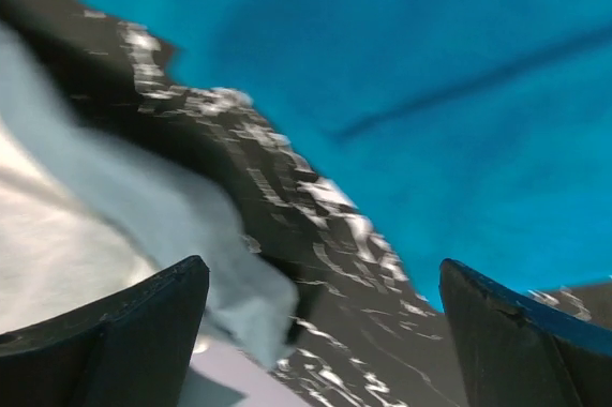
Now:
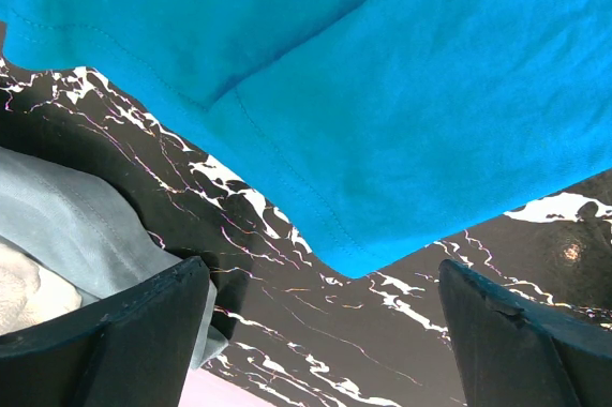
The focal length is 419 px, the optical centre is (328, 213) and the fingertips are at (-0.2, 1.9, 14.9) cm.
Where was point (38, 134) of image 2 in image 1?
[168, 138]
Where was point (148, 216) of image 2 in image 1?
[250, 223]
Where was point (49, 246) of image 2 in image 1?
[157, 237]
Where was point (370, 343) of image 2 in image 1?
[437, 373]
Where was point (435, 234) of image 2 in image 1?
[530, 283]
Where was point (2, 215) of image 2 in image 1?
[124, 204]
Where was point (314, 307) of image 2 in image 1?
[388, 330]
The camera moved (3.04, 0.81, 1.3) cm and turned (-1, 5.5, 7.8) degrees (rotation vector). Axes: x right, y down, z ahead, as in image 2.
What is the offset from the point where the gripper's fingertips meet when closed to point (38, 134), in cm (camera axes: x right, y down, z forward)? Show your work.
Match in image 1: (168, 138)
Lens distortion: small
Corrected for the turn = (168, 138) rotated by (1, -5.5, -7.8) degrees = (110, 153)
Disparity in x = 110 - 38 = 72 px
Pixels from centre = 110 - 328 = -218 px
Depth = (focal length × move right - pixels from centre × move ahead) / disparity = (419 × 3.04 - (-218) × 1.3) / 72 = (1273.76 - (-283.4)) / 72 = 1557.16 / 72 = 21.6 cm
Right of the camera ≈ -15.2 cm
Down from the camera ≈ -4.1 cm
From the fingertips = (right, down, depth) - fingertips = (-15.2, -4.1, 21.6) - (-0.2, 1.9, 14.9) = (-15.0, -6.0, 6.7) cm
Between the fingers? no
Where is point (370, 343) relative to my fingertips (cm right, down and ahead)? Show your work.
Match in image 1: (437, 373)
Lens distortion: small
Corrected for the turn = (437, 373) rotated by (1, -5.5, -7.8) degrees = (414, 348)
Disparity in x = 414 - 370 = 44 px
Pixels from centre = 414 - 328 = 86 px
Depth = (focal length × move right - pixels from centre × move ahead) / disparity = (419 × 3.04 - 86 × 1.3) / 44 = (1273.76 - 111.8) / 44 = 1161.96 / 44 = 26.4 cm
Right of the camera = (x - centre x) × depth / focal length = (370 - 328) × 26.4 / 419 = 2.6 cm
Down from the camera = (y - centre y) × depth / focal length = (343 - 213) × 26.4 / 419 = 8.2 cm
From the fingertips = (right, down, depth) - fingertips = (2.6, 8.2, 26.4) - (-0.2, 1.9, 14.9) = (2.8, 6.3, 11.5) cm
Between the fingers? no
